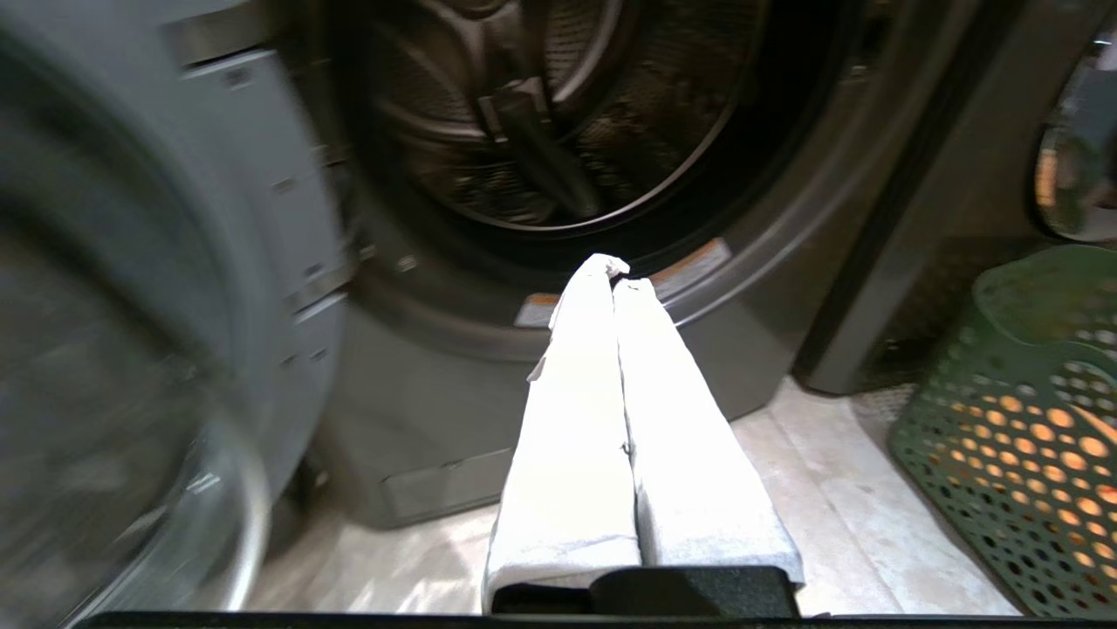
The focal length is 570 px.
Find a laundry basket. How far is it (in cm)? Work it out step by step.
Pixel: (1002, 444)
Opposite edges: (1003, 266), (1003, 584)
Apparent span = 584 - 266 = 318 px
True span ~ 40.5 cm
Depth = focal length * true span / apparent span = 570 * 40.5 / 318 = 72.6 cm
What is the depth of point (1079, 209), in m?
0.674
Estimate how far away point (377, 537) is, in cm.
74.6
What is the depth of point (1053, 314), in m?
0.788
